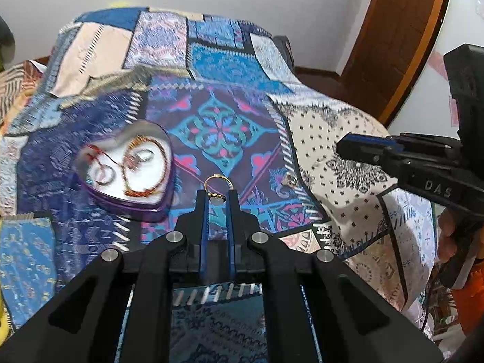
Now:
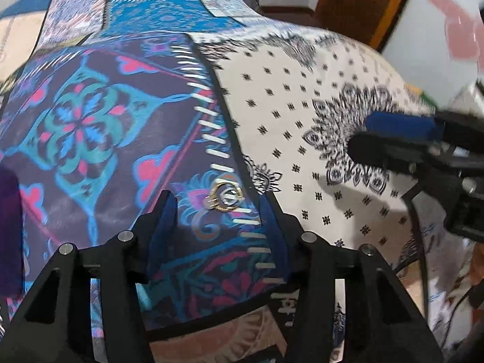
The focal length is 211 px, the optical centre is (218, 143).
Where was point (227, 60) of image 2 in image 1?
[292, 116]
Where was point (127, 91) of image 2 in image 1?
[247, 120]
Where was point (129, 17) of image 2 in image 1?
[207, 63]
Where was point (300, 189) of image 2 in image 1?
[324, 185]
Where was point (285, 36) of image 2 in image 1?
[321, 106]
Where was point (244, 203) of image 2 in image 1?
[298, 186]
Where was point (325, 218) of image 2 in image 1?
[335, 201]
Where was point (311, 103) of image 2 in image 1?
[331, 147]
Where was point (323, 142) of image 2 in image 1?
[336, 167]
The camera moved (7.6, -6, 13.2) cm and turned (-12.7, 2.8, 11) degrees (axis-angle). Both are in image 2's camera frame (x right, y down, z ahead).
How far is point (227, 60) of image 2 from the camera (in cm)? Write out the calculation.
In image 1: (292, 116)
Lens distortion: too large to triangulate
Depth ≈ 16.6 cm
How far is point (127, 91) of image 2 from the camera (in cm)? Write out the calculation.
In image 1: (247, 120)
Lens distortion: too large to triangulate
Depth ≈ 13.6 cm
